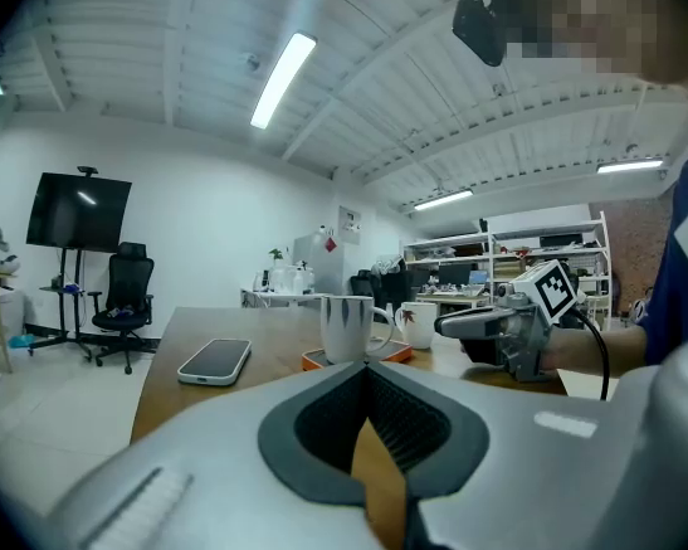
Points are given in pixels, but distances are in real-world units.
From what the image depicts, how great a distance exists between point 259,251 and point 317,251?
0.825 m

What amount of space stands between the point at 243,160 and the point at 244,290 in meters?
1.822

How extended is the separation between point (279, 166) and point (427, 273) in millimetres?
3191

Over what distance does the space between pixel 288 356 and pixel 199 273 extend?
237.8 cm

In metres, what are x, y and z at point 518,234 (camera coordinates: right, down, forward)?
(3.533, -0.816, 2.910)

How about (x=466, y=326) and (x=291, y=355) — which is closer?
(x=466, y=326)

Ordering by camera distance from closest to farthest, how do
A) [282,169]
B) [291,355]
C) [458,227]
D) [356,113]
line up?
[291,355] < [356,113] < [282,169] < [458,227]

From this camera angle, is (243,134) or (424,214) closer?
(243,134)

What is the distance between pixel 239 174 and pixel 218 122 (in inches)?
32.73

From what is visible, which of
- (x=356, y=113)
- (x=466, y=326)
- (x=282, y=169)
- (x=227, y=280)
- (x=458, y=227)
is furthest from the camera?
(x=458, y=227)

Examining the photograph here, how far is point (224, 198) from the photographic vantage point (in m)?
2.190

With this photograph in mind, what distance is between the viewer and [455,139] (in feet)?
6.450

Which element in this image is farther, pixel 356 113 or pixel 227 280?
pixel 227 280

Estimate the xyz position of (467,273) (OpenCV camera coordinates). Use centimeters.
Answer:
(204.3, -1.5, 278.3)

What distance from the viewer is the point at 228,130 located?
6.937 feet

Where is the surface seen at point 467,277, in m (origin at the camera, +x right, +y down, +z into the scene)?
(2.035, 0.049, 2.772)

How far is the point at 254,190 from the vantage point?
2.431 m

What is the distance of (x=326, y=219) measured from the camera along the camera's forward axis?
10.246ft

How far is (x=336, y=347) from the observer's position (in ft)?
0.852

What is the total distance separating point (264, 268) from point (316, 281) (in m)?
0.777

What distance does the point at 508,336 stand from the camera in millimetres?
195

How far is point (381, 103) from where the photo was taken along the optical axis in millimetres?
1735

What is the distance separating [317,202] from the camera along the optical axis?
303.8 centimetres
